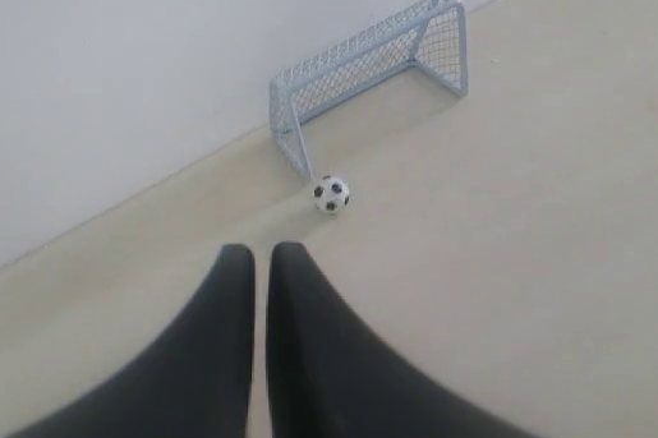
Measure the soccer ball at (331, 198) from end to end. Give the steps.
Real size: about 3.7 cm
Opposite edges: (331, 176), (331, 213)
Size in the image = 213 - 176 = 37 px
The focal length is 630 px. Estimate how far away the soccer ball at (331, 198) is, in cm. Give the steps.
Depth = focal length * real size / size in the image = 630 * 3.7 / 37 = 63.0 cm
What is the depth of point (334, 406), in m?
0.06
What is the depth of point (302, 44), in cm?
69.6
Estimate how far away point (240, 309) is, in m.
0.09
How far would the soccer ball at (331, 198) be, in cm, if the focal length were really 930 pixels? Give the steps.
Depth = focal length * real size / size in the image = 930 * 3.7 / 37 = 93.0 cm
